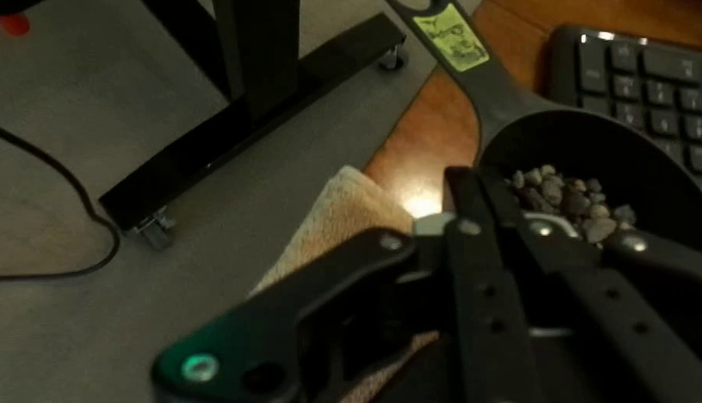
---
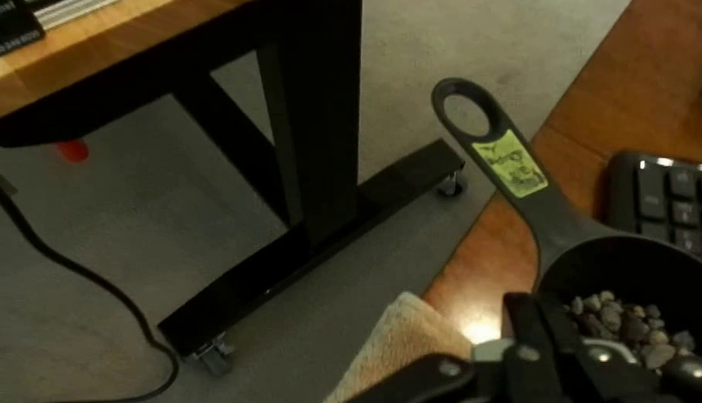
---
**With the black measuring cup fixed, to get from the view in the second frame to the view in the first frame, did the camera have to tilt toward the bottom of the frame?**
Yes

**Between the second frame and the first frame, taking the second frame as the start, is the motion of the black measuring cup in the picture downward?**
No

